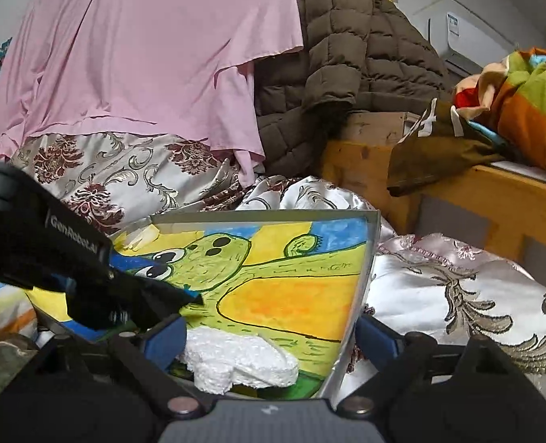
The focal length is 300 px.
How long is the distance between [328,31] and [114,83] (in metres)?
0.706

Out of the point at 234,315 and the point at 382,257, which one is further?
the point at 382,257

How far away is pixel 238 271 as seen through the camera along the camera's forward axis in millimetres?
300

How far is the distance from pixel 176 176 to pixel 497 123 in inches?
22.60

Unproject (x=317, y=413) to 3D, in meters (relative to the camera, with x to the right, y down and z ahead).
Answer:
(0.009, 0.038, 0.051)

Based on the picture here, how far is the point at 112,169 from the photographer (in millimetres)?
549

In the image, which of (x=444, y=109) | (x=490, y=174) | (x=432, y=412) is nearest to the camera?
(x=432, y=412)

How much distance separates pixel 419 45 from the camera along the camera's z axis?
2.204 feet

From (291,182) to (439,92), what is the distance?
0.471 m

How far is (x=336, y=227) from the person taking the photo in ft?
1.066

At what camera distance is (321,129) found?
2.175 ft

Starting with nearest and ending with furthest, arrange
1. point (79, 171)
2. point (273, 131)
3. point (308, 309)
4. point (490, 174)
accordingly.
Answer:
point (308, 309), point (490, 174), point (79, 171), point (273, 131)

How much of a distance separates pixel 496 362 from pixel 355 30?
0.685 m

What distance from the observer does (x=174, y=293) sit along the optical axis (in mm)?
204

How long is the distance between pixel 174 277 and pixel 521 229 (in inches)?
14.61

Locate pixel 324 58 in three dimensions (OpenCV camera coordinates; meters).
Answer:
(0.110, -0.355, 0.572)

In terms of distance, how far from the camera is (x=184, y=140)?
0.668 m

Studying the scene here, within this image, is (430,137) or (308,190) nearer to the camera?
(430,137)

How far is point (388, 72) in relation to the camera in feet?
2.103

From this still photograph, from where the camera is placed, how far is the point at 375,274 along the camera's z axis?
237mm

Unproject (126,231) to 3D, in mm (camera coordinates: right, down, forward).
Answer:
(-216, 11, 407)

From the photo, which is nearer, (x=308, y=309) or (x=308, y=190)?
(x=308, y=309)

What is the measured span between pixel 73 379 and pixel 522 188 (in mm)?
351
